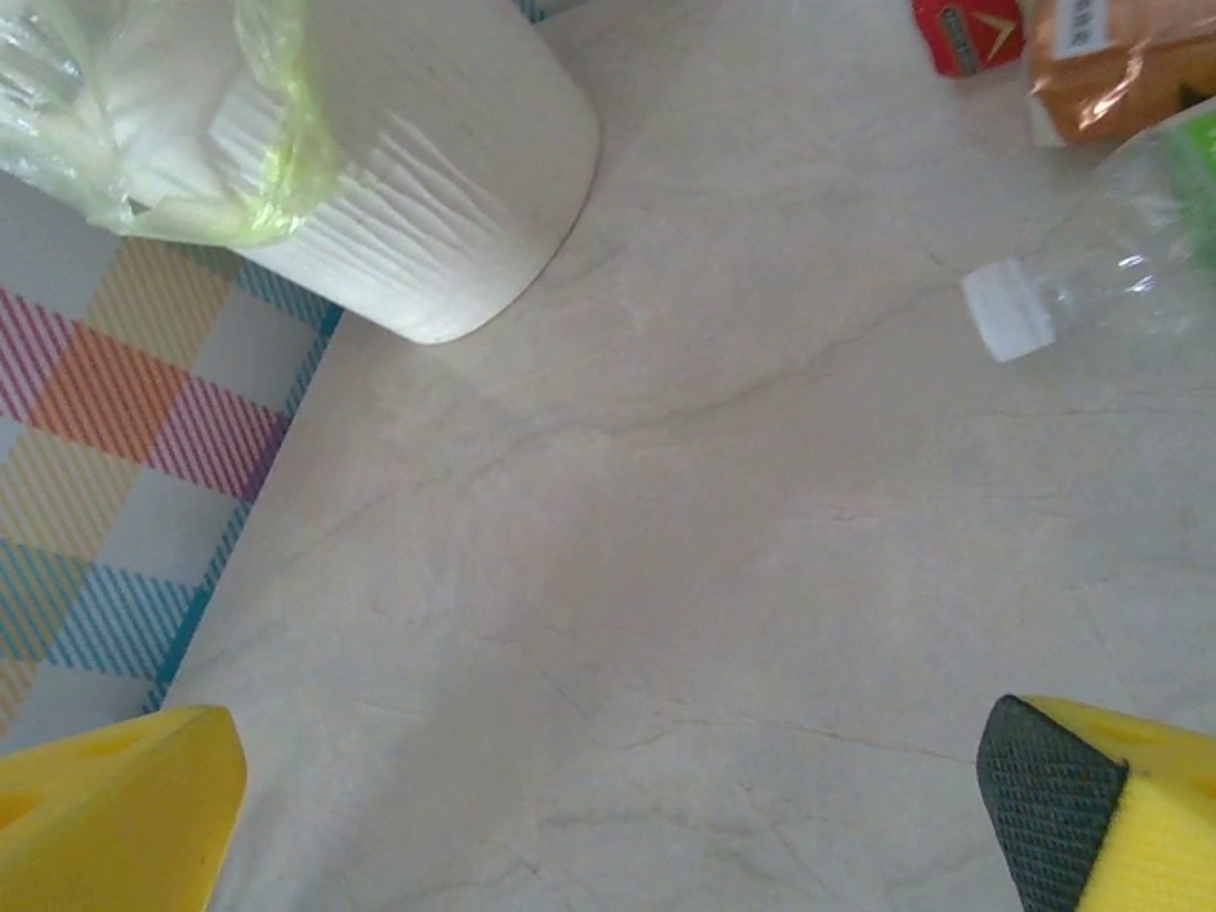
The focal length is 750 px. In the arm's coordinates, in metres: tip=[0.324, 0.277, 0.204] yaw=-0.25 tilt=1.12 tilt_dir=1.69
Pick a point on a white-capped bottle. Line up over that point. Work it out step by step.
White-capped bottle: at (1093, 285)
Spot straight below the gripper: (989, 830)
Gap right in the picture ≈ 0.077 m
Gap up in the picture ≈ 0.139 m
Picture right, in the arm's axes = (cos(yaw), sin(yaw)) = (cos(-0.25), sin(-0.25)) = (0.969, -0.247)
Picture up, in the arm's axes = (-sin(yaw), cos(yaw)) = (0.247, 0.969)
Move = gap right × picture right + gap up × picture up = 0.077 × (0.969, -0.247) + 0.139 × (0.247, 0.969) = (0.109, 0.116) m
Target = tip + move = (0.324, 0.277) + (0.109, 0.116) = (0.433, 0.393) m
Length of the move = √(0.109² + 0.116²) = 0.159 m
Already lined up (within 0.02 m)? 0.159 ≥ 0.02, so no
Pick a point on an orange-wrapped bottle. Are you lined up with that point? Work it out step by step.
Orange-wrapped bottle: at (1112, 76)
Spot straight below the gripper: (989, 830)
Gap right in the picture ≈ 0.104 m
Gap up in the picture ≈ 0.207 m
Picture right, in the arm's axes = (cos(yaw), sin(yaw)) = (cos(-0.25), sin(-0.25)) = (0.969, -0.247)
Picture up, in the arm's axes = (-sin(yaw), cos(yaw)) = (0.247, 0.969)
Move = gap right × picture right + gap up × picture up = 0.104 × (0.969, -0.247) + 0.207 × (0.247, 0.969) = (0.152, 0.175) m
Target = tip + move = (0.324, 0.277) + (0.152, 0.175) = (0.476, 0.452) m
Length of the move = √(0.152² + 0.175²) = 0.232 m
Lined up (within 0.02 m)? 0.232 ≥ 0.02, so no
